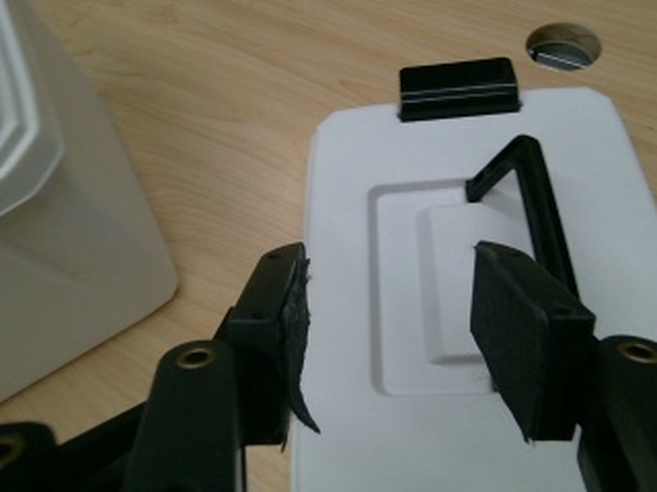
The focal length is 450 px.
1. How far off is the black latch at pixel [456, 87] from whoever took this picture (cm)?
roughly 25.0 cm
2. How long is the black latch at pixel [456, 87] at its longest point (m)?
roughly 0.063 m
